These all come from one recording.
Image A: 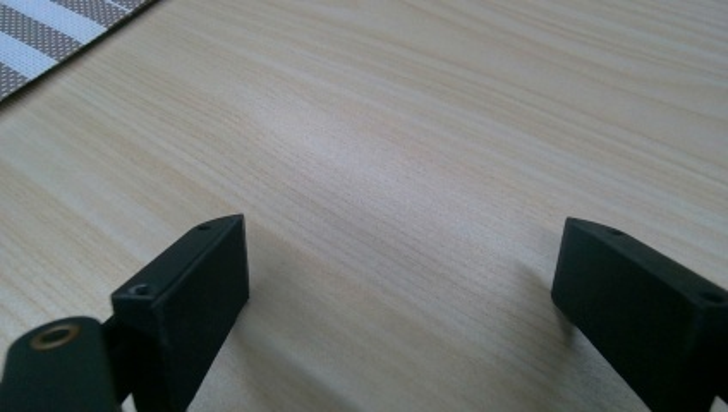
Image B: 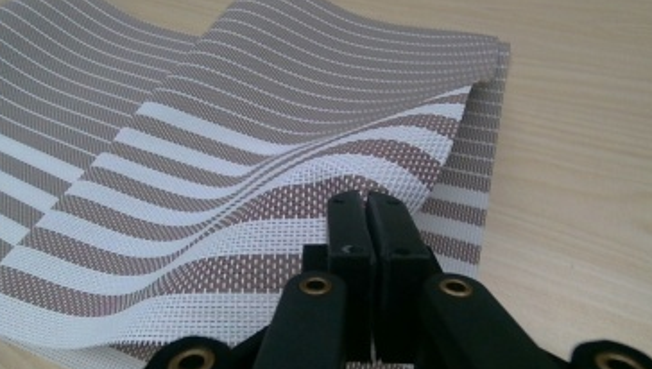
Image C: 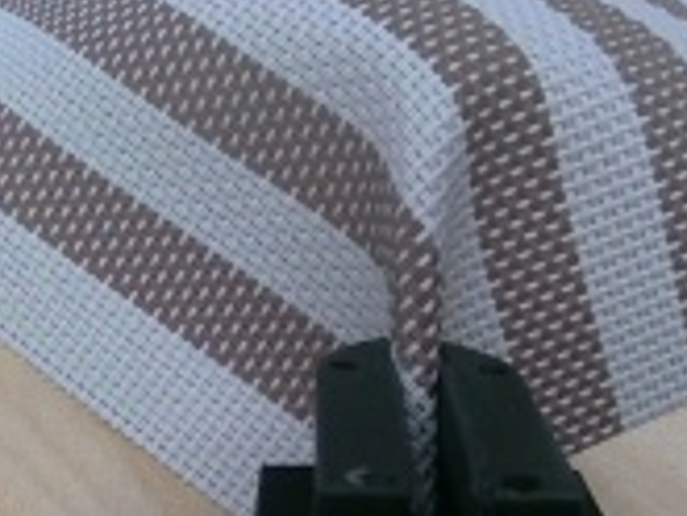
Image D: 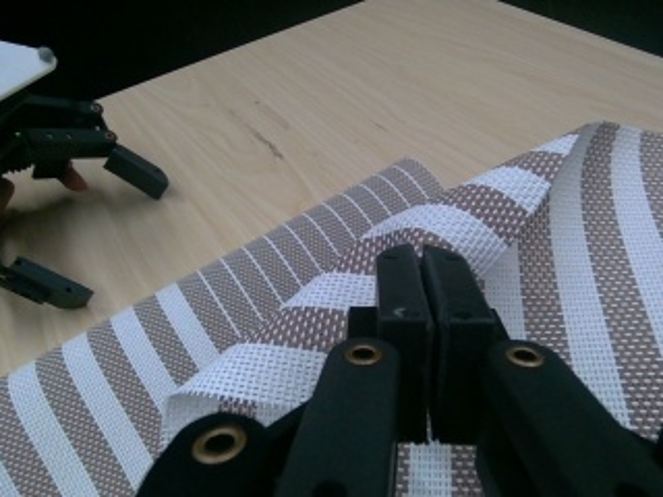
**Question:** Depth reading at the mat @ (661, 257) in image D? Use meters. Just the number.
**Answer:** 0.149

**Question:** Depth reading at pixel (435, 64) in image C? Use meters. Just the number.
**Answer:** 0.096

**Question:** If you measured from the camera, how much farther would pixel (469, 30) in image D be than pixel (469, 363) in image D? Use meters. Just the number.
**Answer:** 0.396

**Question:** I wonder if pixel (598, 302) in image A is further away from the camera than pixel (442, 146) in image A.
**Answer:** No

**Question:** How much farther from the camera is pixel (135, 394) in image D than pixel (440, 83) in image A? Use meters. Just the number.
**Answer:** 0.075

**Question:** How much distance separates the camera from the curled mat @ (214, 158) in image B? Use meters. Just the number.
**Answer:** 0.242

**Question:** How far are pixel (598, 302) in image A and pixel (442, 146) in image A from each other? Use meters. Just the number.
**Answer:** 0.067

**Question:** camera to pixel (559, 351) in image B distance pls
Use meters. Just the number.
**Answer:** 0.158

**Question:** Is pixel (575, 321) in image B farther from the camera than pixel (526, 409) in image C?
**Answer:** Yes

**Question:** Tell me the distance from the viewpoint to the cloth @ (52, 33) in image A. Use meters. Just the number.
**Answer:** 0.149

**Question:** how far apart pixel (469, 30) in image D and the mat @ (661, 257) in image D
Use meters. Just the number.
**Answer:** 0.396

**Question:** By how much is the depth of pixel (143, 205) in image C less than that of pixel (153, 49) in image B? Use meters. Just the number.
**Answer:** 0.222

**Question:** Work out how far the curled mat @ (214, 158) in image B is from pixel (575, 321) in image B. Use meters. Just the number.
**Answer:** 0.207

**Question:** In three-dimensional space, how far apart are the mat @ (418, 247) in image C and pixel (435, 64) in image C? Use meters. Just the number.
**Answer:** 0.019

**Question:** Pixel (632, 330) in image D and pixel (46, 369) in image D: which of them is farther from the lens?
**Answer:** pixel (46, 369) in image D

